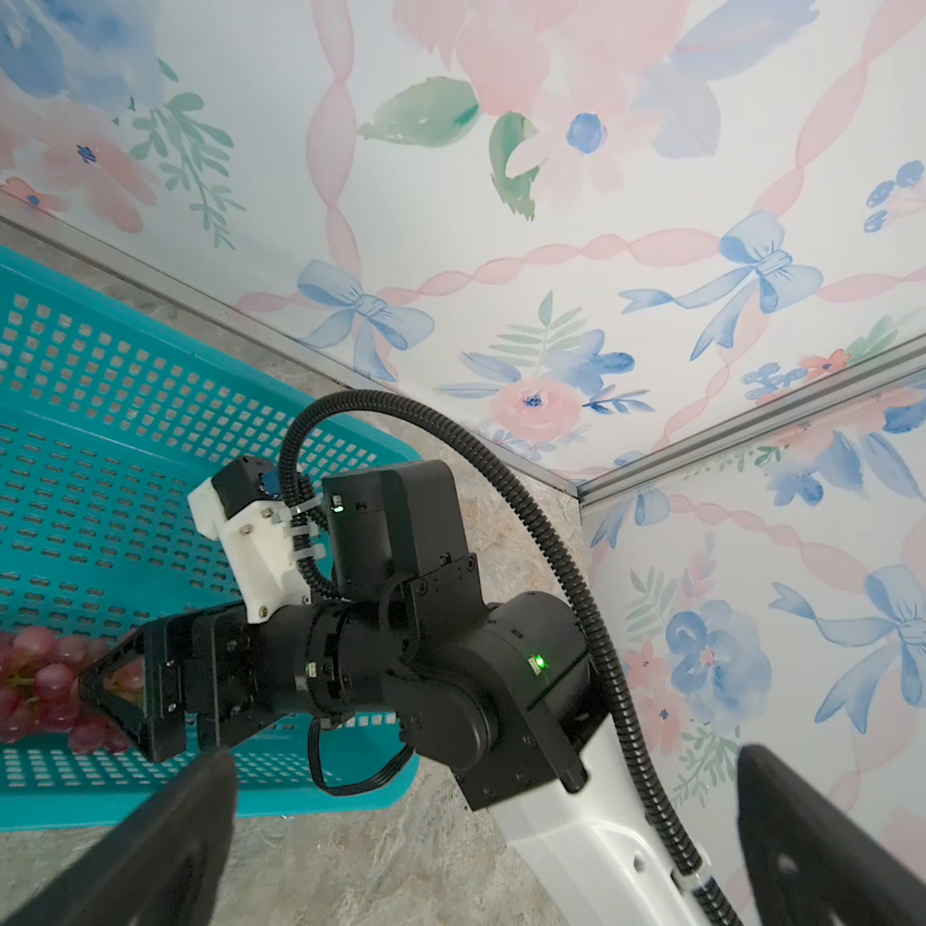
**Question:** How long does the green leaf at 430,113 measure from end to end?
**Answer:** 7.9 centimetres

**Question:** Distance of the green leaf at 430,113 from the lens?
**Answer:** 38.3 centimetres

